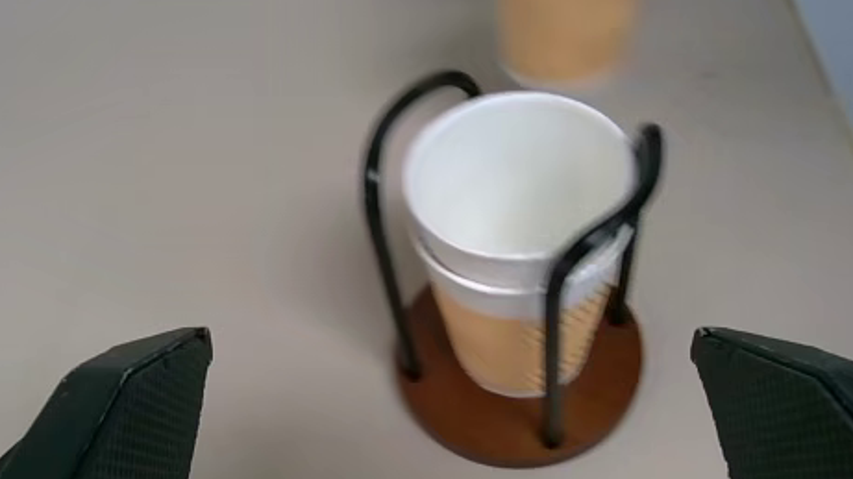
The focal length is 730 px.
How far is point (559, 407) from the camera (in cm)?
26.1
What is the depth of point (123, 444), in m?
0.073
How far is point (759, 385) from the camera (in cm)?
8.7
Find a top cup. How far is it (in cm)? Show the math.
Position in the image: (513, 172)
Edges: (435, 257), (582, 104)
Span in the image = √((582 − 435)² + (257 − 104)²) = 212 px
Real span ≈ 7.1 cm
Depth = focal length × real span ÷ span in the image = 730 × 7.1 ÷ 212 = 24.4 cm
